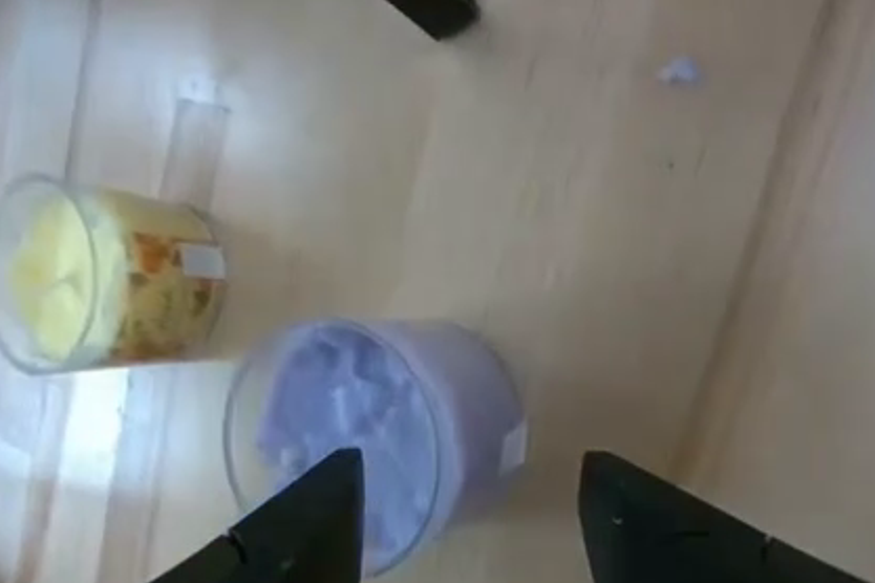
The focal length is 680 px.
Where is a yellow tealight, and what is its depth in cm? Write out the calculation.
Position in the image: (105, 271)
Opposite edges: (102, 189), (102, 365)
Apparent size = 365 − 189 = 176 px
True size ≈ 4.5 cm
Distance = focal length × true size ÷ apparent size = 680 × 4.5 ÷ 176 = 17.4 cm
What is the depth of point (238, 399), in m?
0.197
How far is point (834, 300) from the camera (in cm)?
12.3
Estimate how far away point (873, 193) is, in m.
0.119
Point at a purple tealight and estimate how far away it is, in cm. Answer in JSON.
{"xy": [364, 430], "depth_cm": 13.3}
